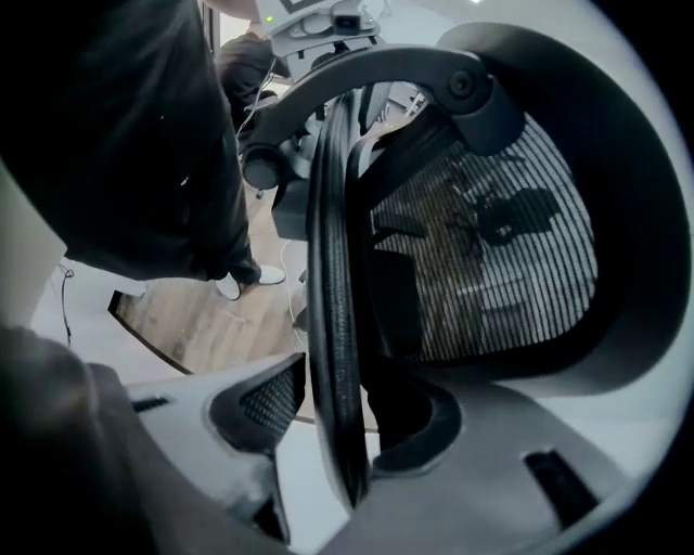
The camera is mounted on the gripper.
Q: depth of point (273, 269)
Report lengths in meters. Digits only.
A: 1.025
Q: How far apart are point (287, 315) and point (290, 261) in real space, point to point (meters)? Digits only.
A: 0.373
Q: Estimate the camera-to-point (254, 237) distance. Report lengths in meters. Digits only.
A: 1.089
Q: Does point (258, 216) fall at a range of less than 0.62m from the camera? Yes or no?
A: no
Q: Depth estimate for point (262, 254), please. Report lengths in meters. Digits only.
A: 1.073
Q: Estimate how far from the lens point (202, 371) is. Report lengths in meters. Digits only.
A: 0.728
